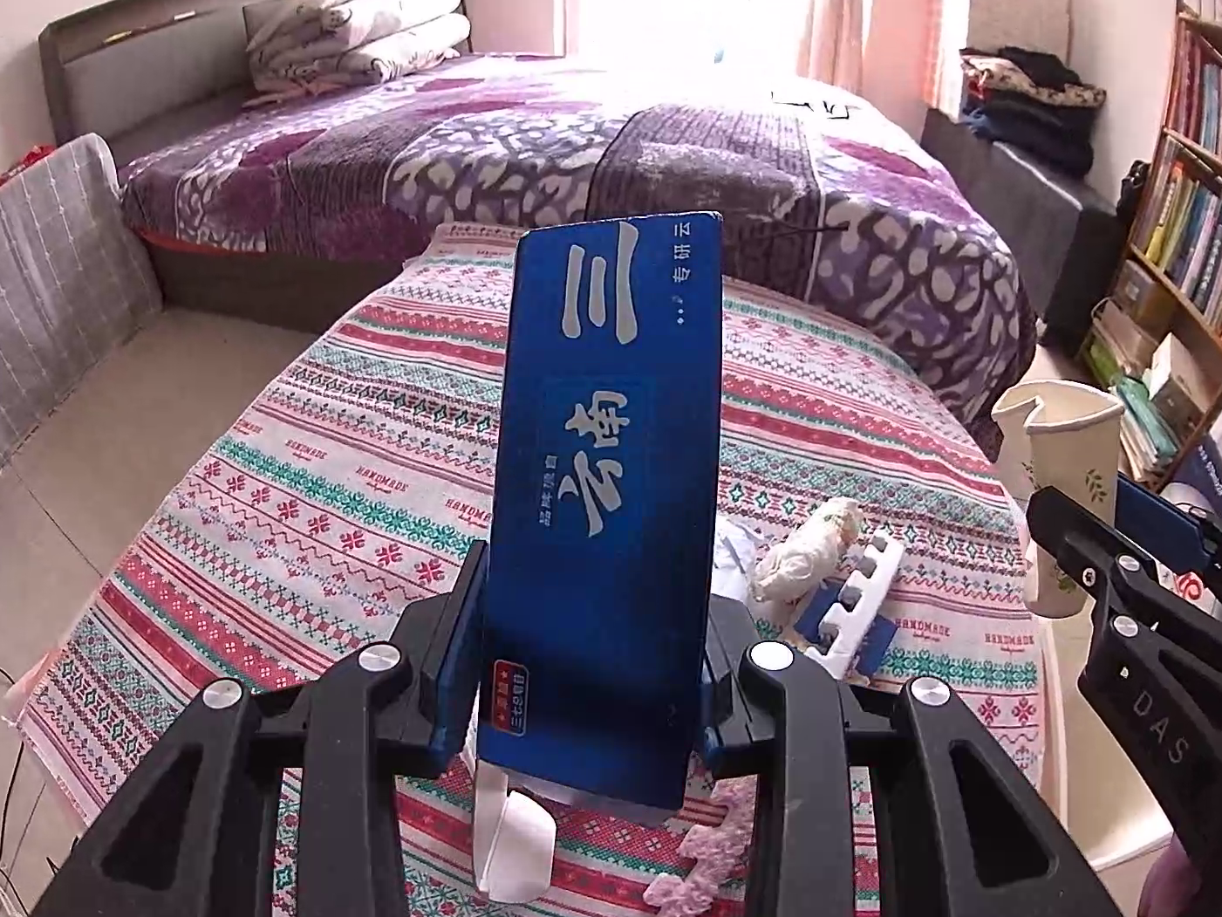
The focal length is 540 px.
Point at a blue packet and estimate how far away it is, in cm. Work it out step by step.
Pixel: (597, 580)
Edges: (493, 495), (714, 514)
Size in pixels = √((714 − 493)² + (514 − 495)²) = 222 px
Real size ≈ 3.9 cm
Distance from the camera = focal length × real size / size in pixels = 540 × 3.9 / 222 = 9.5 cm
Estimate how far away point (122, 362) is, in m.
0.900
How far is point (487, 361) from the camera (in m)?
0.423
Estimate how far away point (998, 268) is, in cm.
46.0
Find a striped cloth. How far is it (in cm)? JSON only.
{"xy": [341, 502], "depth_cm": 32.4}
